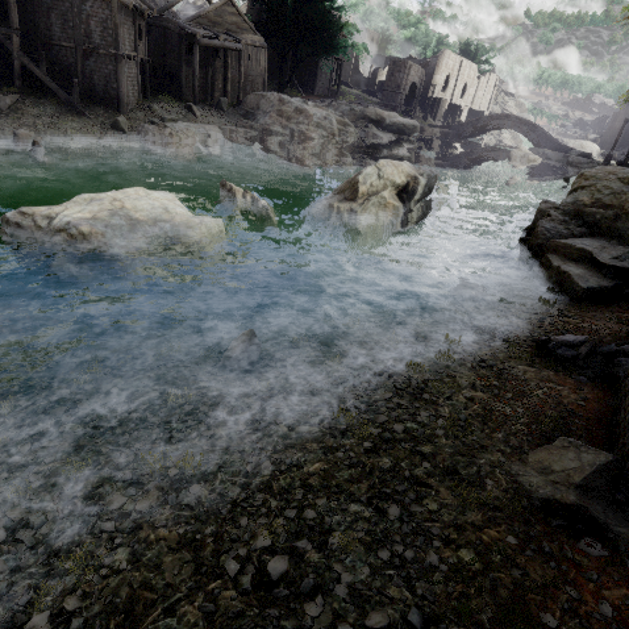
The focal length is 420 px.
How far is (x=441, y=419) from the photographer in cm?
726

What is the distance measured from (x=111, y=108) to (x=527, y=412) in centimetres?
3093

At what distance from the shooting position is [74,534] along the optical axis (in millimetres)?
5190

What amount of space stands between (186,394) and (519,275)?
12915mm

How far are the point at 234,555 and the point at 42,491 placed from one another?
2986 mm

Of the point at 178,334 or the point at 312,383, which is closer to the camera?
the point at 312,383

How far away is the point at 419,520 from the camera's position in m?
5.30

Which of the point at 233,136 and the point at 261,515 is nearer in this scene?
the point at 261,515

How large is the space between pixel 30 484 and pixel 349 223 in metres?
15.3

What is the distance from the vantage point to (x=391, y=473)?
20.1ft

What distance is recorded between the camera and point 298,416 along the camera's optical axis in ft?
24.4

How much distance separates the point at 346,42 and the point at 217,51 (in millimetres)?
14480

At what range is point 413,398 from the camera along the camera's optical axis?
797 cm

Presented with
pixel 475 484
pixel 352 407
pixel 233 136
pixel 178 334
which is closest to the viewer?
pixel 475 484

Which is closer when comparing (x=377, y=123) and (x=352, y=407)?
(x=352, y=407)

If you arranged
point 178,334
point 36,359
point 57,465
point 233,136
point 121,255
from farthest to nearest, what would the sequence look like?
point 233,136 > point 121,255 > point 178,334 > point 36,359 > point 57,465

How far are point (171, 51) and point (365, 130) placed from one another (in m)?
19.0

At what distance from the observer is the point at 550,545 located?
494 cm

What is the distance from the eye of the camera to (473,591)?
4455 mm

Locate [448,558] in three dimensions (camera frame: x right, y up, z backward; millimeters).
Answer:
(1509, -2752, -4804)

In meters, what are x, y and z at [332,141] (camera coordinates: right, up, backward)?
(1.60, 15.62, -37.65)

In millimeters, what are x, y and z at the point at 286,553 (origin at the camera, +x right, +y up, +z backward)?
(-328, -2764, -4930)

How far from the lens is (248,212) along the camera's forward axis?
727 inches
